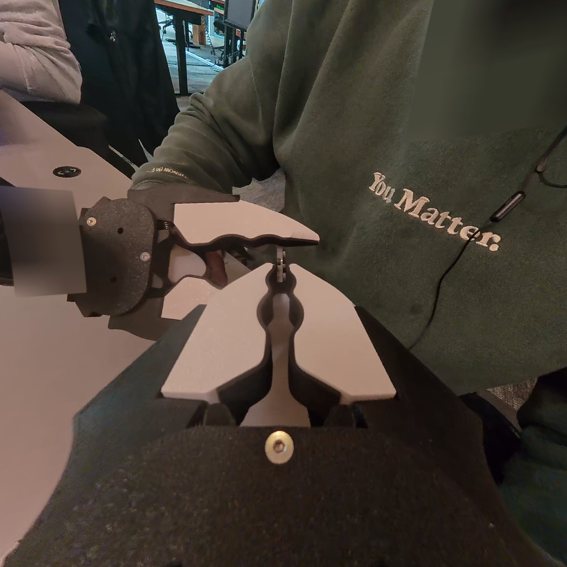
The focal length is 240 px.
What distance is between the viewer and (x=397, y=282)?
0.222 meters

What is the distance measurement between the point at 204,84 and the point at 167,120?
10.301ft

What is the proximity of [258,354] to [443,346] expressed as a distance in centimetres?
21.5

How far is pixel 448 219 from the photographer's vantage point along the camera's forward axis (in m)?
0.192

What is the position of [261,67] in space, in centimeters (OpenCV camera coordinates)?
(-2.4, -23.9, 26.3)

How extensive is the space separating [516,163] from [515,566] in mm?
218

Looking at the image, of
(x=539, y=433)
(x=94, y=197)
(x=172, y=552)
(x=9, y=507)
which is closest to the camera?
(x=172, y=552)

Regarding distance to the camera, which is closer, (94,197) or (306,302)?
(306,302)

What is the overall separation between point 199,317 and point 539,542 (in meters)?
0.279

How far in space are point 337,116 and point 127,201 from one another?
20.1 cm

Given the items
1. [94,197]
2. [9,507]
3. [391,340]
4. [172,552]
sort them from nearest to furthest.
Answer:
[172,552]
[391,340]
[9,507]
[94,197]

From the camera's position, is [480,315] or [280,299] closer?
[480,315]

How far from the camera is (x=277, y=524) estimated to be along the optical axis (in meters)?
0.040

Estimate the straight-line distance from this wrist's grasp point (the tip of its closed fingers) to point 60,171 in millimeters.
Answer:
449

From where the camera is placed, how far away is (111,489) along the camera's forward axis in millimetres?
43

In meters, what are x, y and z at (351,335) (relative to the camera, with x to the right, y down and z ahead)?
(0.023, 0.018, 0.082)

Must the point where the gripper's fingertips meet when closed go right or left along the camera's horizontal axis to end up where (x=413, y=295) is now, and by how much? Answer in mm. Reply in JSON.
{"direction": "right", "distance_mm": 121}

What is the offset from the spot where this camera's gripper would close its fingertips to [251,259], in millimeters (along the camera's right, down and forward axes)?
(-46, -25, 201)

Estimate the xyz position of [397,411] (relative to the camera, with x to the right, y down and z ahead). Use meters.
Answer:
(0.029, 0.032, 0.060)

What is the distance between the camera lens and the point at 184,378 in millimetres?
66

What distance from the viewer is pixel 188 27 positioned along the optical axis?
4333 millimetres

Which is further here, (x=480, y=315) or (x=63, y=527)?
(x=480, y=315)

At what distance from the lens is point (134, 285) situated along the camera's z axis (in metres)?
0.140

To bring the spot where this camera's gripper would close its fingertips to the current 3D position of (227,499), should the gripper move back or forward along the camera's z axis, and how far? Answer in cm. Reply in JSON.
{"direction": "back", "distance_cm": 10.2}

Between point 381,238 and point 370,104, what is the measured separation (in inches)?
4.62

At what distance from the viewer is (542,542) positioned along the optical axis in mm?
164

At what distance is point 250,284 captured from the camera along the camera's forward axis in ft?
0.349
